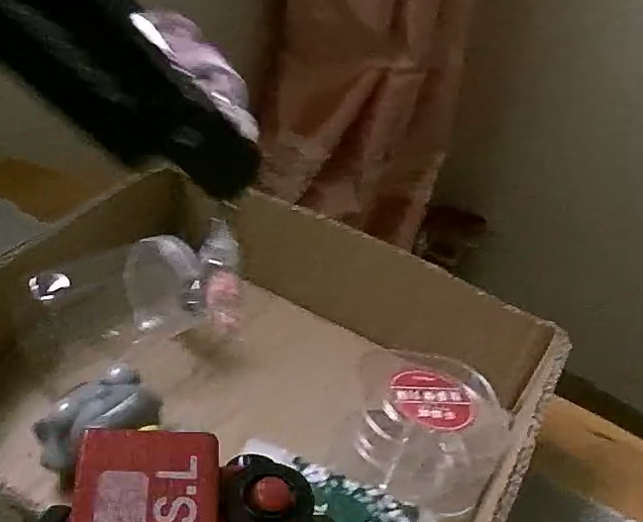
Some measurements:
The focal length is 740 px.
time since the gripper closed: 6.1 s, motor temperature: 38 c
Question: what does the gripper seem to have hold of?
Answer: it seems to have something shiny and purple, though it's blurry.

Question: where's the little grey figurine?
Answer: it's in the cardboard tray, right next to the red box with white letters.

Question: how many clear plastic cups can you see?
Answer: there are two clear plastic cups.

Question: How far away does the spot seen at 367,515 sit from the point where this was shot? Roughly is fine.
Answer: 265 millimetres

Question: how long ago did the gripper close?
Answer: 6.1 s ago

